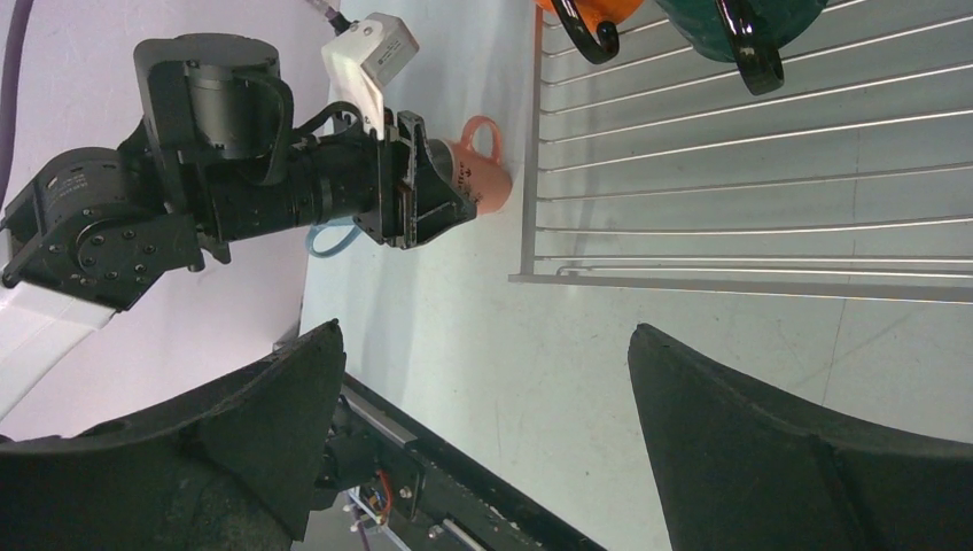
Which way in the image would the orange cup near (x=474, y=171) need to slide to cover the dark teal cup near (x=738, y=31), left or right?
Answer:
right
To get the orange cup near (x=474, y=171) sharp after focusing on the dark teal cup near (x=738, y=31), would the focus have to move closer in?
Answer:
no
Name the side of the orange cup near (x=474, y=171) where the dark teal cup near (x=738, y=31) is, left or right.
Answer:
right
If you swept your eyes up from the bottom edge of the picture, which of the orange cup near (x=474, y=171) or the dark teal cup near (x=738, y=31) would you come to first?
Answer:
the orange cup
